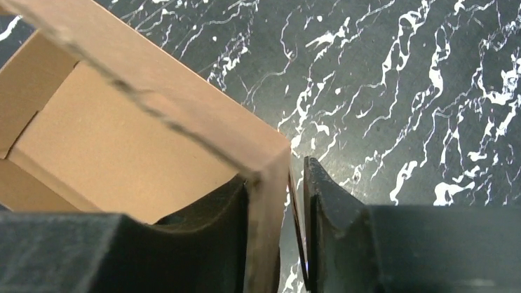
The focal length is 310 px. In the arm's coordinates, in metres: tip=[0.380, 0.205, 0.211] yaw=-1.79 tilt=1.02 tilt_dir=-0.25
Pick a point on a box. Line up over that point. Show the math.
Box: pixel (127, 138)
Spot straight below the gripper: (281, 169)
Error right in the picture: about -0.164 m
Error up in the picture: about 0.033 m
Picture right, in the arm's axes = (cos(yaw), sin(yaw)) = (cos(-1.79), sin(-1.79)) = (-0.217, -0.976)
Picture up, in the arm's axes = (-sin(yaw), cos(yaw)) = (0.976, -0.217)
Move = error right * picture right + error up * picture up = -0.164 * (-0.217, -0.976) + 0.033 * (0.976, -0.217) = (0.068, 0.153) m
Target = tip + move = (0.380, 0.205) + (0.068, 0.153) = (0.448, 0.358) m
Length of the move = sqrt(0.068^2 + 0.153^2) = 0.167 m
Lined up before moving (within 0.02 m)? 0.167 >= 0.02, so no
